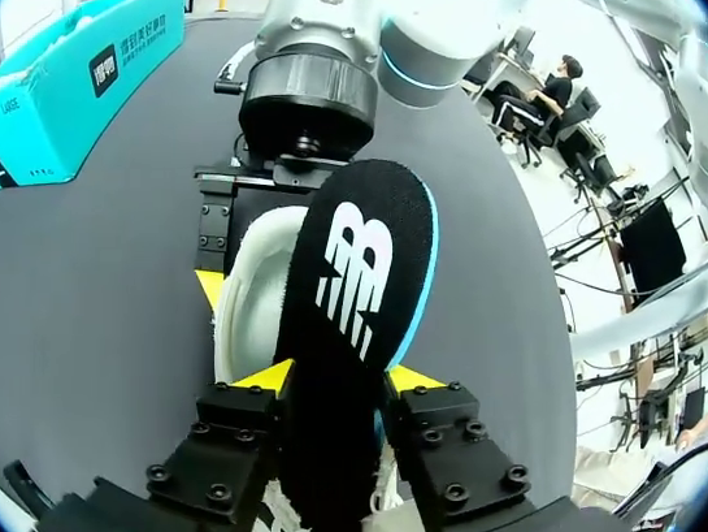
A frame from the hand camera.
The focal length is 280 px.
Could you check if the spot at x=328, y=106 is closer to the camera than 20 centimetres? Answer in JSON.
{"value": true}

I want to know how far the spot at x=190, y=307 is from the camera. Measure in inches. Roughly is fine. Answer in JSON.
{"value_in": 7}

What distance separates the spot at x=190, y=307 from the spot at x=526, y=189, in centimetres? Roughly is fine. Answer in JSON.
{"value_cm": 265}

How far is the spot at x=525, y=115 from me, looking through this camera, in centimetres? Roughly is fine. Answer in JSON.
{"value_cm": 189}

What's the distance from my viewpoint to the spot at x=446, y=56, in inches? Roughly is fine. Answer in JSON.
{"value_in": 7}

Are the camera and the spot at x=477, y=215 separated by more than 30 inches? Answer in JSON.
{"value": false}

